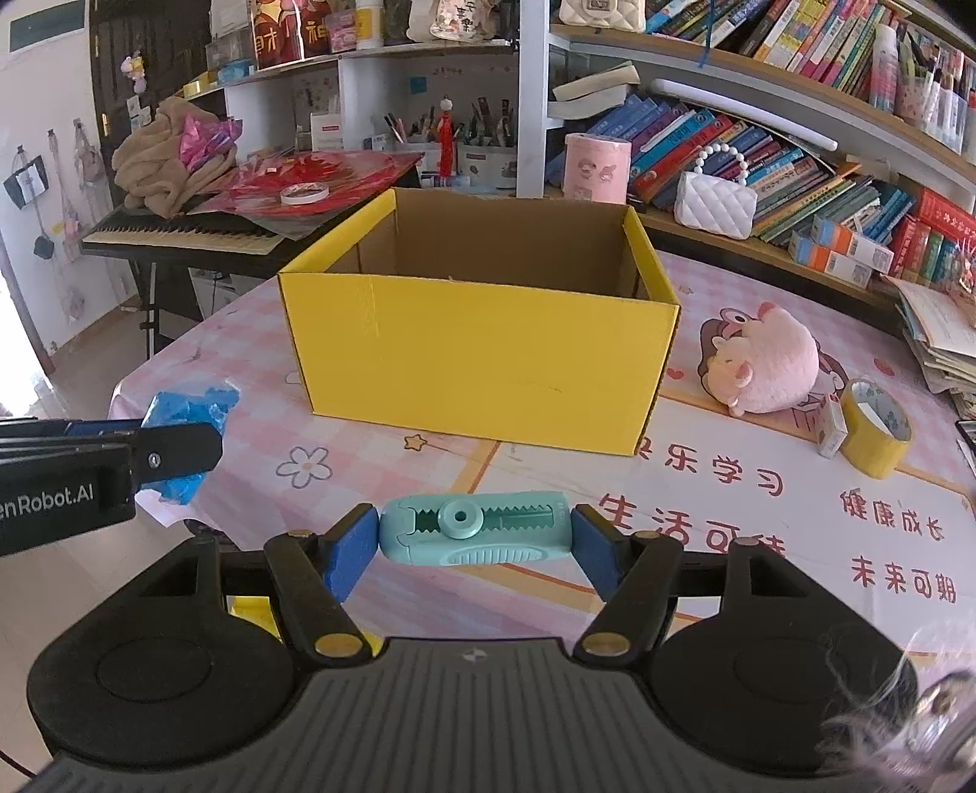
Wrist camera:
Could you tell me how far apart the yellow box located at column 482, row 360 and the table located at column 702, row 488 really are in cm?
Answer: 17.4 cm
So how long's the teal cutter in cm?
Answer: 5.7 cm
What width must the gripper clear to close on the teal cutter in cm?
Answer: 2.1 cm
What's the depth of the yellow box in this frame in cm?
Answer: 27.3 cm
